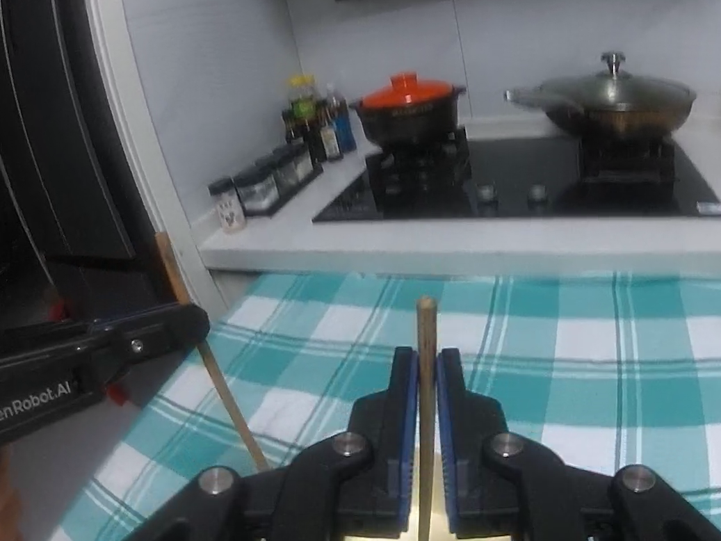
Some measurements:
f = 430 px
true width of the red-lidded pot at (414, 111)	0.20 m
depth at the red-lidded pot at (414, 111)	0.79 m
